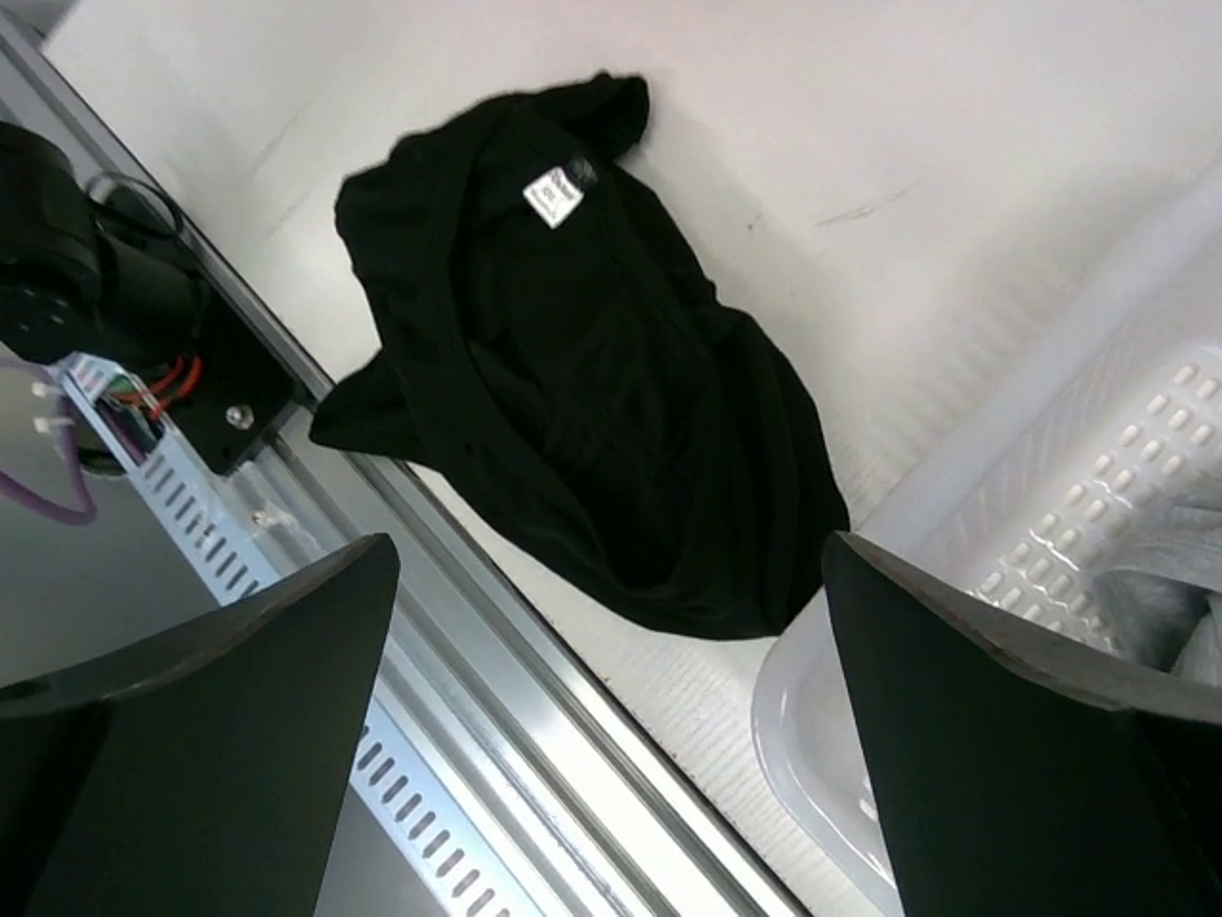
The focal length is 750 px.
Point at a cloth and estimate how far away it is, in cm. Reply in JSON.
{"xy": [613, 415], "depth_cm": 29.6}
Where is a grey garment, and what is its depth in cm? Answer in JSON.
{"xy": [1159, 581], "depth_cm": 26.6}
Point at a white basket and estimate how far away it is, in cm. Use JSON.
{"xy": [1104, 419], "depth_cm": 29.4}
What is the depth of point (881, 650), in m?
0.12
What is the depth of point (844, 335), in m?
0.34
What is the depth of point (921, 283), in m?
0.33
